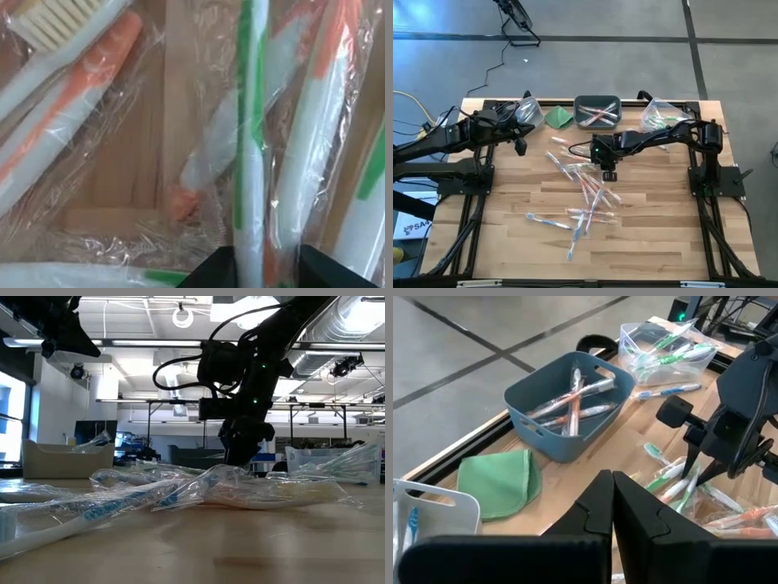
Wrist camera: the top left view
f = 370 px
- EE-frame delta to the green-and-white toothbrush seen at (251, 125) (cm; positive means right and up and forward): -1, +4, +0
